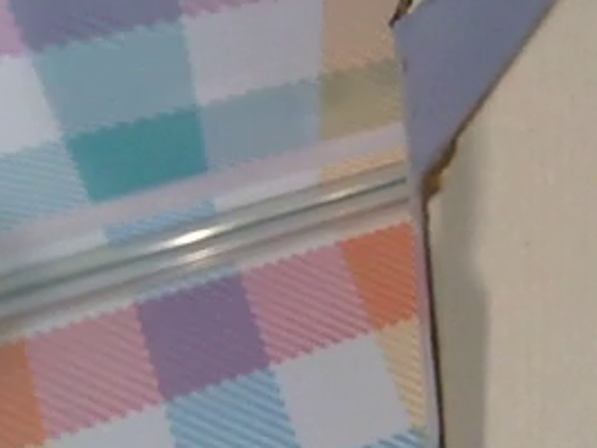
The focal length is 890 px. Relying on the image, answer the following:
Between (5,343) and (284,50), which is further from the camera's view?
(5,343)

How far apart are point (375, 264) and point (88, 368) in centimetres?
24.4

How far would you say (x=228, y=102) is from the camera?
624 mm

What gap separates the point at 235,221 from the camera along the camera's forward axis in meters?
0.752

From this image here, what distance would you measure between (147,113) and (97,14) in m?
0.101

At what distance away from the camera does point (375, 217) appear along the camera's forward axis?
0.774 metres

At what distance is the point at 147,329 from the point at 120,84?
0.236 metres

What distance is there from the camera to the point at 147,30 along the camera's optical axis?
540 mm

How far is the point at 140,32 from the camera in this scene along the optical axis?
0.540m

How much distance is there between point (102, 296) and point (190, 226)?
0.089m

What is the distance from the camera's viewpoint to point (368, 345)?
72.9 cm

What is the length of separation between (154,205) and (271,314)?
0.129 metres

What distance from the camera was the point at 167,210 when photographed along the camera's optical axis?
0.721 meters

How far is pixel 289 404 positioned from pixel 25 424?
197mm

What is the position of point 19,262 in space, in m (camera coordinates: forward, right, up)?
(0.719, -0.211, -0.030)

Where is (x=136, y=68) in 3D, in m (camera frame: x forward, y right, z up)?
(0.567, -0.097, 0.096)

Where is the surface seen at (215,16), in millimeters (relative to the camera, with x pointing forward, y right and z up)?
(547, -48, 125)

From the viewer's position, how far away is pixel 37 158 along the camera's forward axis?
2.014ft

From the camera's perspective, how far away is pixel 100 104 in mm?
587
